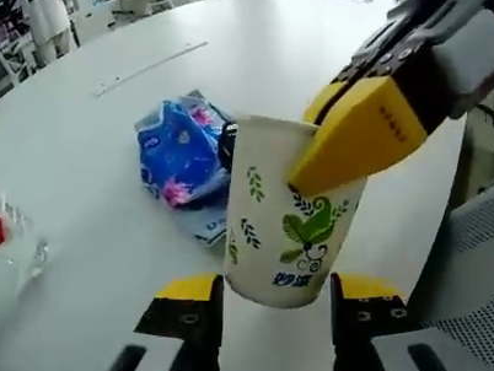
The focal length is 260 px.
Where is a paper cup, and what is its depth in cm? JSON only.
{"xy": [285, 236], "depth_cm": 9.9}
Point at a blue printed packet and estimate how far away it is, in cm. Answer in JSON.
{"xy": [181, 170], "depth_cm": 24.3}
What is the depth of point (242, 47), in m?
0.532
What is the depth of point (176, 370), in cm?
4.5
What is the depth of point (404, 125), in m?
0.075
